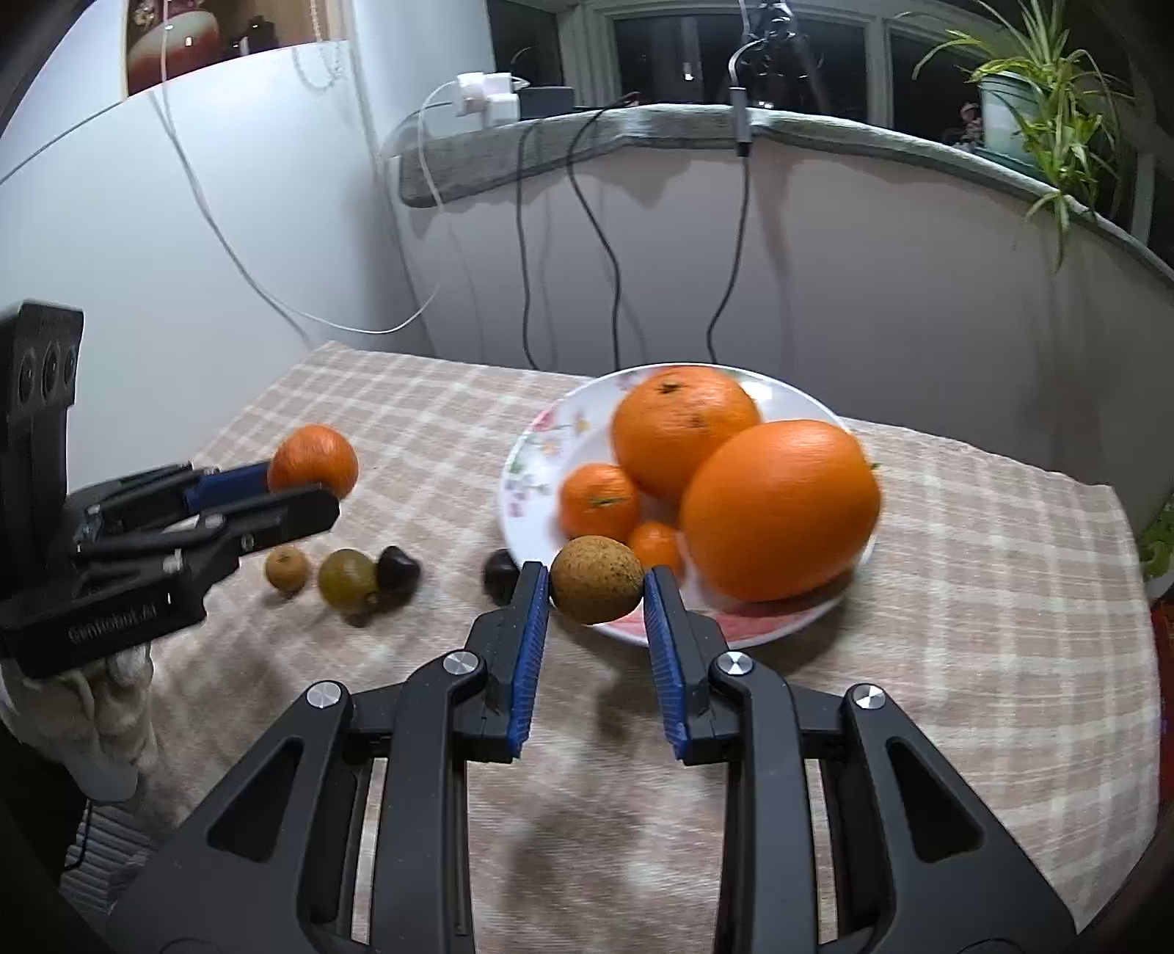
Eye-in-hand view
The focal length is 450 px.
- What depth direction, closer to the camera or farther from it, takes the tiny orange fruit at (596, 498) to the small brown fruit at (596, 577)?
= closer
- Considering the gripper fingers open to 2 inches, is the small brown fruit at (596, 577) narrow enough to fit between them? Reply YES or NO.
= YES
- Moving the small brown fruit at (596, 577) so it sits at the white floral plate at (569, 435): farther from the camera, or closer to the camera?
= farther
